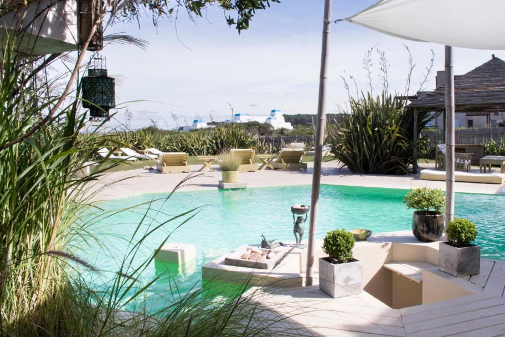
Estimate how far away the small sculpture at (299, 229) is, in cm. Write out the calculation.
Opposite edges: (302, 215), (296, 243)
Physical span ~ 37.0 cm
Span in the image = sqrt((302 - 296)**2 + (243 - 215)**2) = 29 px
Focal length ~ 430 px
Depth = focal length * physical span / span in the image = 430 * 37.0 / 29 = 548.6 cm
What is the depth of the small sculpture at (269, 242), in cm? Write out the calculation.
Opposite edges: (261, 235), (281, 244)
Physical span ~ 26.4 cm
Span in the image = sqrt((281 - 261)**2 + (244 - 235)**2) = 22 px
Depth = focal length * physical span / span in the image = 430 * 26.4 / 22 = 516.0 cm
